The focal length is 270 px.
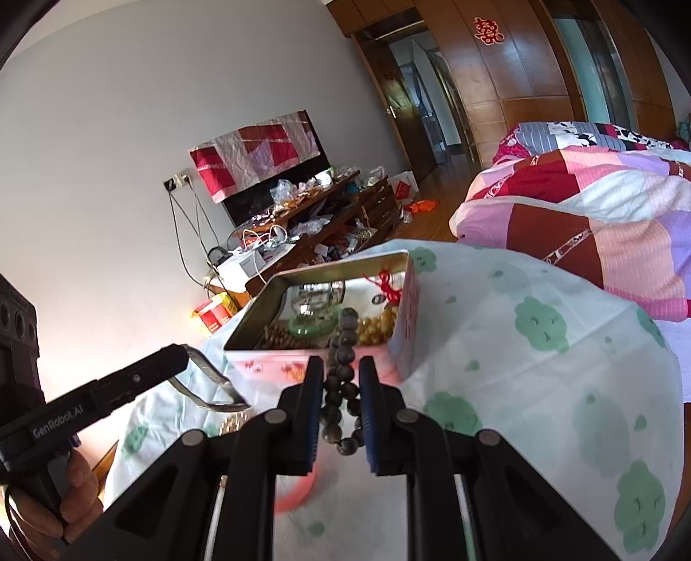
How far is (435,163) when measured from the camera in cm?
345.6

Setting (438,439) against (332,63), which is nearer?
(438,439)

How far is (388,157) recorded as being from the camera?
8.852ft

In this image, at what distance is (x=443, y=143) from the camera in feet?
12.01

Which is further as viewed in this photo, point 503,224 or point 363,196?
point 363,196

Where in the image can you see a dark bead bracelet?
(343, 369)

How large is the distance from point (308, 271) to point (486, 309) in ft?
0.75

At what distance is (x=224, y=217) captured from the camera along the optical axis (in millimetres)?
1489

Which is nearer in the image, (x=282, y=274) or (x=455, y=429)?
(x=455, y=429)

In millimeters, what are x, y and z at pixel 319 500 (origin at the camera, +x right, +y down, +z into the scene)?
(-17, 155, 144)

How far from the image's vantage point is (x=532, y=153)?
831 mm

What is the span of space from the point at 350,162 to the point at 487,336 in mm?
2316

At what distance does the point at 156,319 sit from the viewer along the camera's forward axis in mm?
1221

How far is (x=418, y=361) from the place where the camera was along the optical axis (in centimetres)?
22.7

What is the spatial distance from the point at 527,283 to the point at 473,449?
233mm

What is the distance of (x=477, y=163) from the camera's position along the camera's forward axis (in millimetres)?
2941

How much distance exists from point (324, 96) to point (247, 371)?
2479 millimetres

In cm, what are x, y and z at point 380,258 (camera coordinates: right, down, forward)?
(4.2, -2.6, 32.3)
